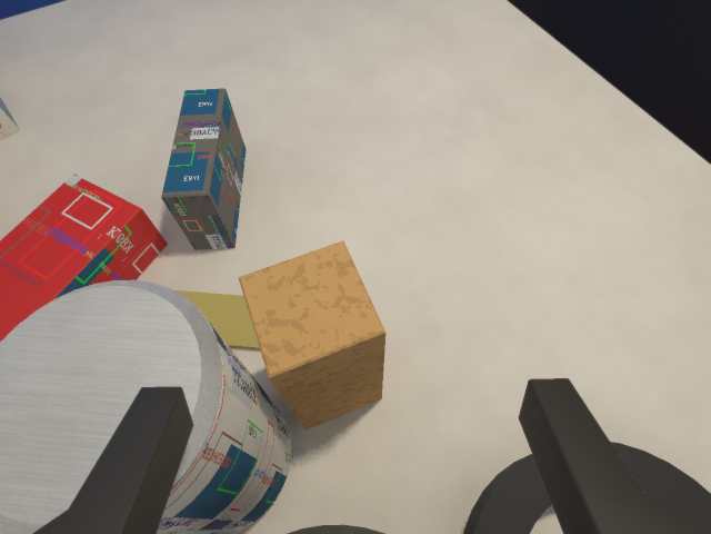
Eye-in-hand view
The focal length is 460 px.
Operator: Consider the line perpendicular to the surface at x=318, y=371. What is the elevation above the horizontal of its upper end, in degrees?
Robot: 0 deg.
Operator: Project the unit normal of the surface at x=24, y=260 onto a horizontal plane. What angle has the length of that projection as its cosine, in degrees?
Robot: 90 deg.
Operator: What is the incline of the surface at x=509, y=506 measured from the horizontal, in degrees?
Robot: 0 deg.
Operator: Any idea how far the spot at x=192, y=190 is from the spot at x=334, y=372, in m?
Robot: 0.128 m.
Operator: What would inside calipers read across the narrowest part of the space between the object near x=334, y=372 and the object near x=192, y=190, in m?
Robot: 0.077 m.
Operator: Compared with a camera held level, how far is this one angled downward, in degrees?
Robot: 60 deg.
